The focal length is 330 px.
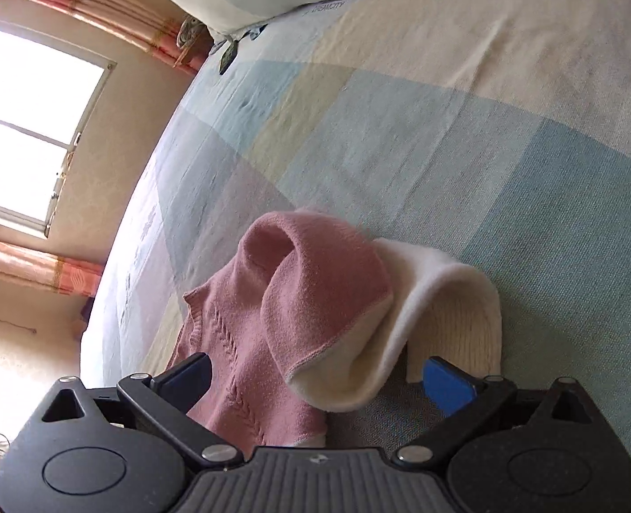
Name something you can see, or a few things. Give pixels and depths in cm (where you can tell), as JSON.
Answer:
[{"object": "window", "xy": [27, 122]}, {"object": "sheet", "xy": [463, 131], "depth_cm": 21.1}]

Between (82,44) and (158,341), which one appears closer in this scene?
(158,341)

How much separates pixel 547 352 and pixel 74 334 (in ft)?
9.680

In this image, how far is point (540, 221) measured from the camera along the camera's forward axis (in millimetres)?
157

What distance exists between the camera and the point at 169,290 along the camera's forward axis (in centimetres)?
52.7

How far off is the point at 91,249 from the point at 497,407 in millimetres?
2665

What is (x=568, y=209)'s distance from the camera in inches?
5.69

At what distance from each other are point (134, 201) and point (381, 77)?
1.126 m

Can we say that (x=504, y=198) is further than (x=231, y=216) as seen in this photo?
No

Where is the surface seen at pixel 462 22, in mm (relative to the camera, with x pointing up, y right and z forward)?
(226, 138, 232)

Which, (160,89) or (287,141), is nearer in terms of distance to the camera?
(287,141)

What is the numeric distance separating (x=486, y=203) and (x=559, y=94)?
9.9 centimetres

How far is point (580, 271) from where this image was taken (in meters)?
0.133

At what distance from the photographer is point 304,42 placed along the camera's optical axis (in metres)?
0.450

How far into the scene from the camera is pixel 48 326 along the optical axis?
6.463 feet

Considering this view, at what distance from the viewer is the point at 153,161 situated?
1075mm

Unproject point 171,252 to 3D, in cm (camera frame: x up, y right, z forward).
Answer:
(0.9, -26.2, 56.7)

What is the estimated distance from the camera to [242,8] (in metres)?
0.562
